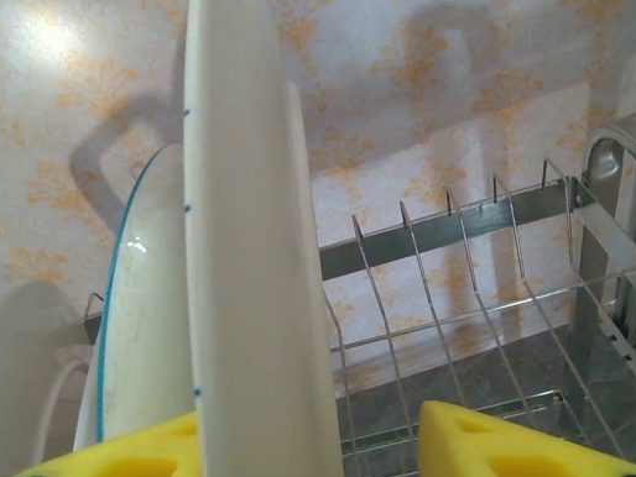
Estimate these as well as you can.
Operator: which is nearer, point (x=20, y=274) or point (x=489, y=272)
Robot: point (x=20, y=274)
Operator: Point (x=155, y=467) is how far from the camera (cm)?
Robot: approx. 7.1 cm
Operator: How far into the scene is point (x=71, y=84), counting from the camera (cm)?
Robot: approx. 33.1 cm
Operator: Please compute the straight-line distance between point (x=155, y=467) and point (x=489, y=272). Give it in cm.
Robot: approx. 49.6 cm
